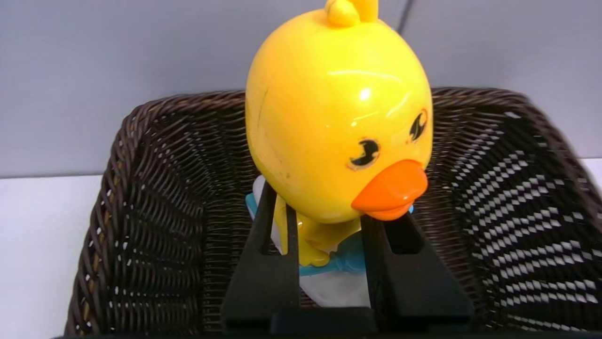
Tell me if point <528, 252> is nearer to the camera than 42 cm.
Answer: yep
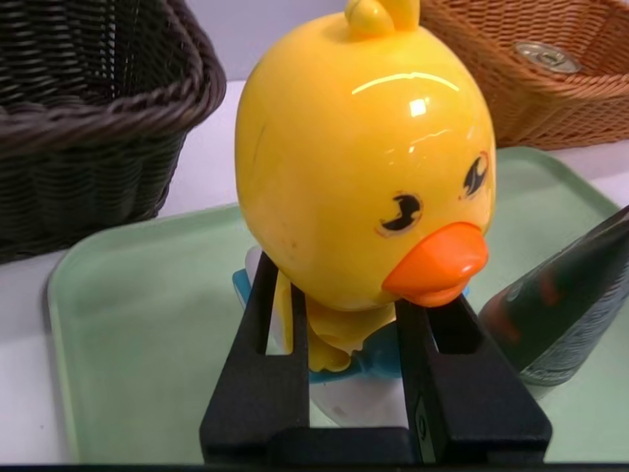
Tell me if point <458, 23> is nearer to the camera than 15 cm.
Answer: nope
